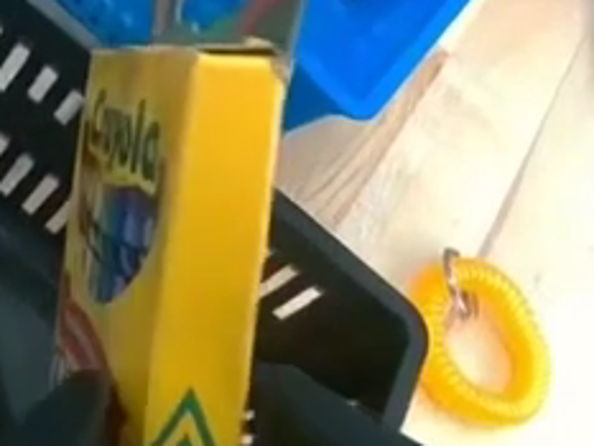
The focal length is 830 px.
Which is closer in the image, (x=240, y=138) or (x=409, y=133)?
(x=240, y=138)

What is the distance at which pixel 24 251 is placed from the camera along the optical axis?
0.587 ft

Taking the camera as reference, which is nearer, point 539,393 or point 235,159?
point 235,159

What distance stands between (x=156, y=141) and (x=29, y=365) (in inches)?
3.96

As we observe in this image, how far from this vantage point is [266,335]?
17.0 cm

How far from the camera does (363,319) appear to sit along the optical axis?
6.47 inches

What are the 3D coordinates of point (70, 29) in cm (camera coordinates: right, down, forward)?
(-4.0, -3.4, 14.1)

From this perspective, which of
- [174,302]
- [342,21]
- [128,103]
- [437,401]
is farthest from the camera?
[342,21]

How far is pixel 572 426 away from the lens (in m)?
0.278

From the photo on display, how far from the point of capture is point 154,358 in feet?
0.273

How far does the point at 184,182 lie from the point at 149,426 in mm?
25

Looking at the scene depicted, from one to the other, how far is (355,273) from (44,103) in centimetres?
6.7

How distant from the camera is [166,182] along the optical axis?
0.085 metres

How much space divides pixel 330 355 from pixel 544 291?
5.78 inches

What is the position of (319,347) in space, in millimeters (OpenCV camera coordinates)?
(4, 25, 169)

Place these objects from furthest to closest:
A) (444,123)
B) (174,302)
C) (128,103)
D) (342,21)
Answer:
1. (444,123)
2. (342,21)
3. (128,103)
4. (174,302)

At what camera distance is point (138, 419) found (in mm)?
86

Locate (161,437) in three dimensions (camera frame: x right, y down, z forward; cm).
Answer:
(-1.4, 2.2, 8.4)

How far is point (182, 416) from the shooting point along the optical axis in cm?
8.4

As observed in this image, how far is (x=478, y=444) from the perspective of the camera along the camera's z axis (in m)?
0.250

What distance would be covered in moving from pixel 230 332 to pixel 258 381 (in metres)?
0.021

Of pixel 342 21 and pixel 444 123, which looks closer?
pixel 342 21

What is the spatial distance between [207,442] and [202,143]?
0.101 feet
